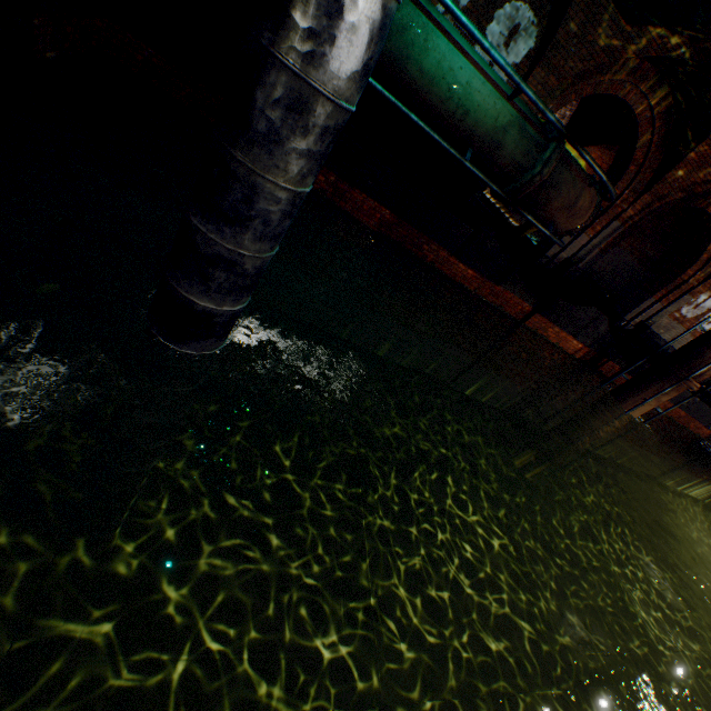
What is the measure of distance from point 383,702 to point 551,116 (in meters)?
9.06

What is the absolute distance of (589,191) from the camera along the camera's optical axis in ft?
19.9

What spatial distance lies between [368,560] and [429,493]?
10.0ft

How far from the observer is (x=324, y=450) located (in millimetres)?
8344

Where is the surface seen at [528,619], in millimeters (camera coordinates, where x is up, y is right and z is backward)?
(-6251, 4093, -8422)

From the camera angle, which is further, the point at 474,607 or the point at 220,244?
the point at 474,607

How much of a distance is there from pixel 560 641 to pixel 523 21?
14.1m

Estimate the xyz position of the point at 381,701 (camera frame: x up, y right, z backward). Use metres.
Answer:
(-5.41, 0.41, -5.56)

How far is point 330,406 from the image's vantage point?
359 inches

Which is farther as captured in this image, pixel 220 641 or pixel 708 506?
pixel 708 506

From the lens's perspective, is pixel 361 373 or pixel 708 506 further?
pixel 708 506

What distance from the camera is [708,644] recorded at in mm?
12445

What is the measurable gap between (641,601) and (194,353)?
16669 mm

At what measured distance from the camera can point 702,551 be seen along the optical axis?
58.2 feet

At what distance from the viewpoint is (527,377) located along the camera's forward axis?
468 inches

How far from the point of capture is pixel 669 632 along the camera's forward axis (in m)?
11.8

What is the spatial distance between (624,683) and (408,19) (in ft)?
47.1

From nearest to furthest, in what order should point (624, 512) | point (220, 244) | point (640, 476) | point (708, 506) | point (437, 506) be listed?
point (220, 244) < point (437, 506) < point (624, 512) < point (640, 476) < point (708, 506)

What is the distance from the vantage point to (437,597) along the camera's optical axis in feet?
24.9

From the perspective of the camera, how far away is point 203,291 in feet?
7.98

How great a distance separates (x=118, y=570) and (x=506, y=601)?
8.35 meters

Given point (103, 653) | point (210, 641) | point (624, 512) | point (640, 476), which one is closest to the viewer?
point (103, 653)

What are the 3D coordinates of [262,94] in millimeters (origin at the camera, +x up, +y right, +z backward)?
(1285, -458, -1754)
